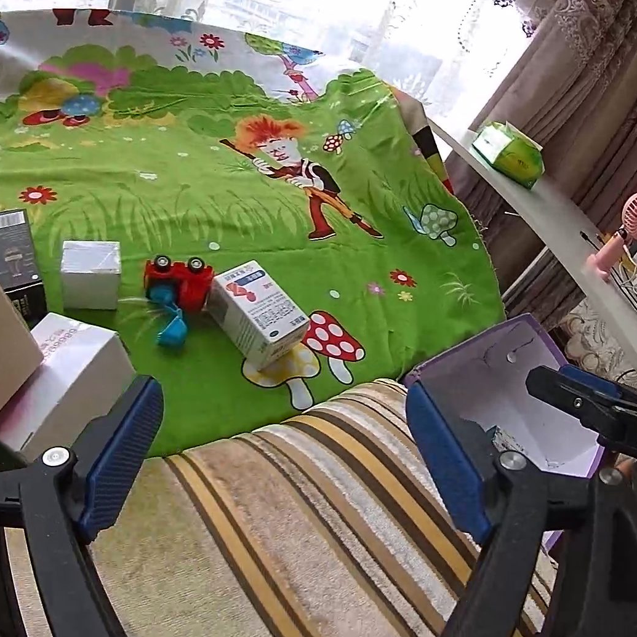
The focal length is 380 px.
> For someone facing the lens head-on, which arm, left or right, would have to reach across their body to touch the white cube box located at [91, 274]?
left
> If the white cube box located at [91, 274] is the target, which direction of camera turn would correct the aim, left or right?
left
